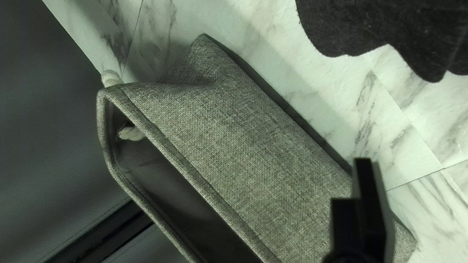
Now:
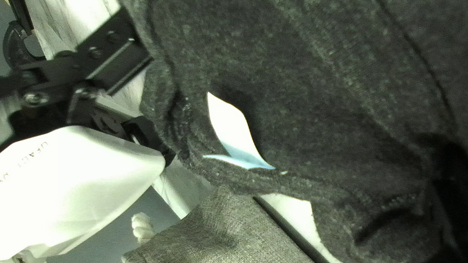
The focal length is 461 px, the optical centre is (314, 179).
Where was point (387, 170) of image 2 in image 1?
out of view
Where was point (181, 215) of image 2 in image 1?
hidden
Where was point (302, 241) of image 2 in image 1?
[273, 92]
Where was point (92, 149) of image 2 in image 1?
out of view
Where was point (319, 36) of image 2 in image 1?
out of view
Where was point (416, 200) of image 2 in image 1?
moved
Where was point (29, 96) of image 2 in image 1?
out of view
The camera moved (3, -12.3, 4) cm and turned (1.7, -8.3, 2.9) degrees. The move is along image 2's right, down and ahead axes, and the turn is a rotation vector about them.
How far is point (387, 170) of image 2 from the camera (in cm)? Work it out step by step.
Match in image 1: out of view, so can't triangulate
Depth ≈ 14.1 cm
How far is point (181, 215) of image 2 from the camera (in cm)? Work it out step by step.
Match in image 1: hidden, so can't triangulate
Depth ≈ 69.2 cm
